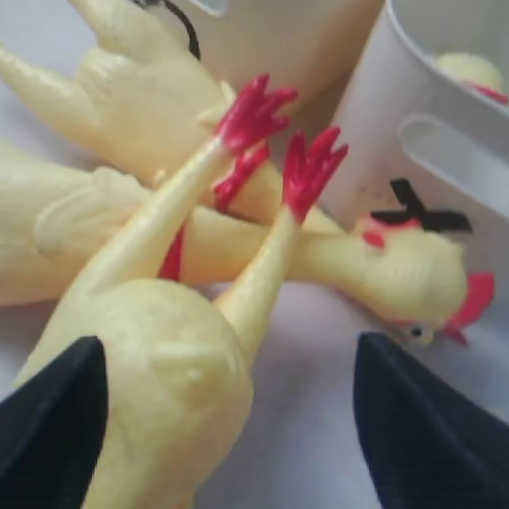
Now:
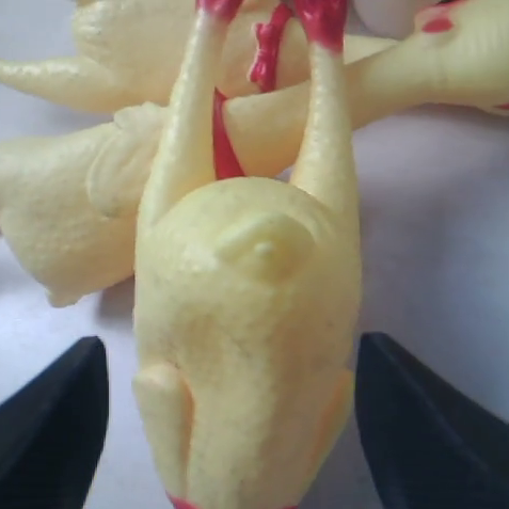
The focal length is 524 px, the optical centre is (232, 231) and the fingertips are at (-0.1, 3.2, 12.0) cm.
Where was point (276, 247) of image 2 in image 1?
[205, 379]
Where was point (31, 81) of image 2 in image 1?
[19, 79]
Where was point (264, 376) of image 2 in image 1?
[137, 481]
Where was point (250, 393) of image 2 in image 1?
[111, 489]
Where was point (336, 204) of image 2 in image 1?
[247, 343]
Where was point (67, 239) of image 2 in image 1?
out of view
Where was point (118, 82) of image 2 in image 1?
[101, 128]
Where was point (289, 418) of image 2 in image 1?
out of view
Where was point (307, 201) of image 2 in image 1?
[234, 339]
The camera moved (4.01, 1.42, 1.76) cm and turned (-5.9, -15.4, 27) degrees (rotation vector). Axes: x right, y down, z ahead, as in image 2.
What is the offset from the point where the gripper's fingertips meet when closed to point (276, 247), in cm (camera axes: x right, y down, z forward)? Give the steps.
Match in image 1: (205, 379)
Lens distortion: small
Without the rotation = (205, 379) rotated by (5.9, 15.4, -27) degrees = (401, 291)
Disparity in x = 401 - 276 = 125 px
Pixels from centre = 401 - 232 = 169 px
Depth = (focal length * move right - pixels from centre * move ahead) / disparity = (524 * 4.01 - 169 * 1.76) / 125 = (2101.24 - 297.44) / 125 = 1803.8 / 125 = 14.4 cm
Right of the camera = (x - centre x) * depth / focal length = (276 - 232) * 14.4 / 524 = 1.2 cm
Down from the camera = (y - centre y) * depth / focal length = (247 - 231) * 14.4 / 524 = 0.4 cm
Offset = (right, down, depth) - fingertips = (1.2, 0.4, 14.4) - (-0.1, 3.2, 12.0) = (1.3, -2.8, 2.4) cm
Between the fingers? no
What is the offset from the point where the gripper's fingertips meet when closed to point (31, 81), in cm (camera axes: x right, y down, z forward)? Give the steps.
Match in image 1: (19, 79)
Lens distortion: small
Without the rotation = (19, 79) rotated by (5.9, 15.4, -27) degrees = (109, 113)
Disparity in x = 109 - 31 = 78 px
Pixels from centre = 109 - 232 = -123 px
Depth = (focal length * move right - pixels from centre * move ahead) / disparity = (524 * 4.01 - (-123) * 1.76) / 78 = (2101.24 - (-216.48)) / 78 = 2317.72 / 78 = 29.7 cm
Right of the camera = (x - centre x) * depth / focal length = (31 - 232) * 29.7 / 524 = -11.4 cm
Down from the camera = (y - centre y) * depth / focal length = (81 - 231) * 29.7 / 524 = -8.5 cm
Offset = (right, down, depth) - fingertips = (-11.4, -8.5, 29.7) - (-0.1, 3.2, 12.0) = (-11.3, -11.7, 17.7) cm
Between the fingers? no
